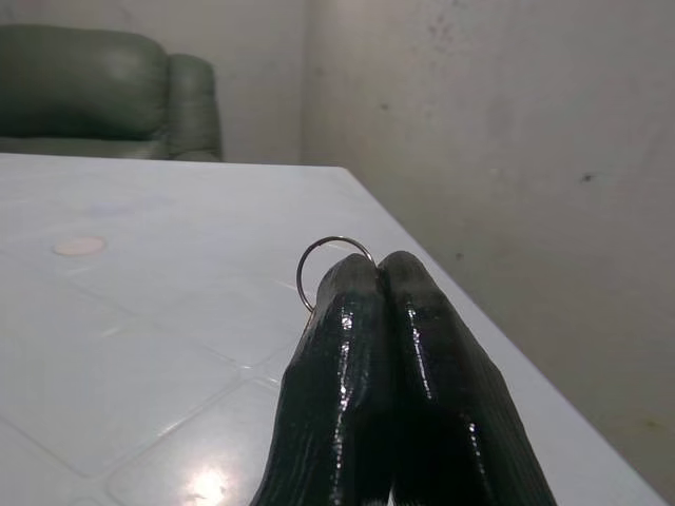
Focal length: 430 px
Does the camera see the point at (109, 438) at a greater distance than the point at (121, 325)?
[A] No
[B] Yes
[A]
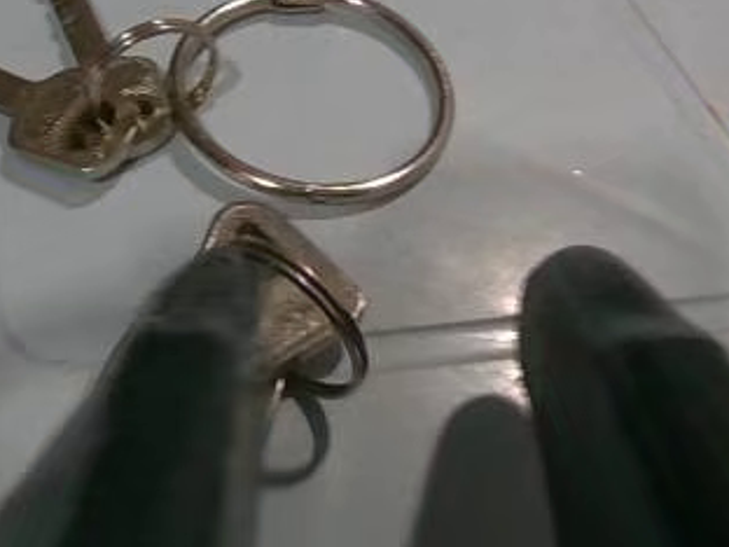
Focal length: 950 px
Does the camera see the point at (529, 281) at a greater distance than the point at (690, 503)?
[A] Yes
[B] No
[A]
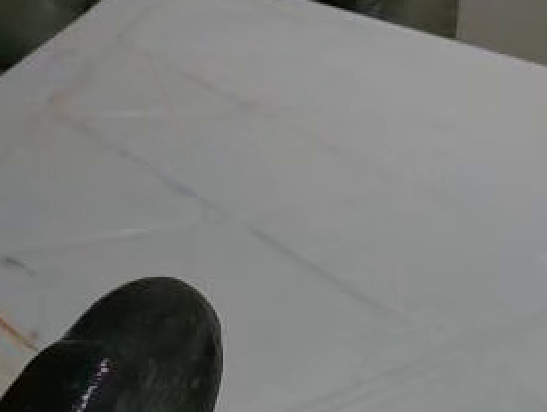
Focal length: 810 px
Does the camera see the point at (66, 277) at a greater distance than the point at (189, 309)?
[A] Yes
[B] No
[A]
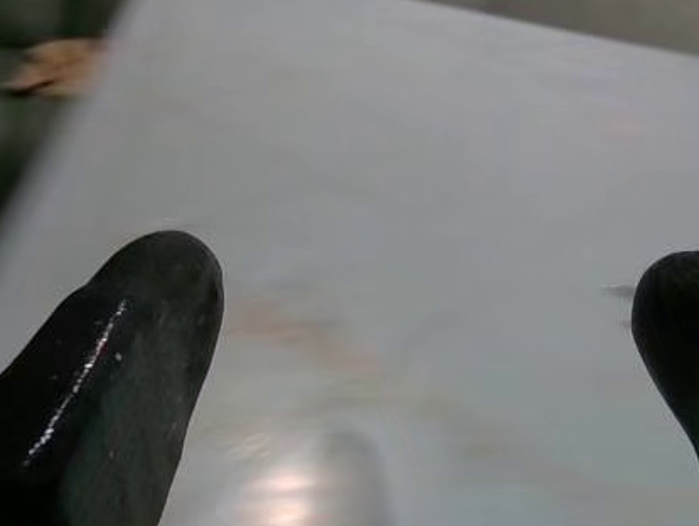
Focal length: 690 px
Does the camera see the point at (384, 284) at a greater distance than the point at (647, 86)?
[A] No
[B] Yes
[A]
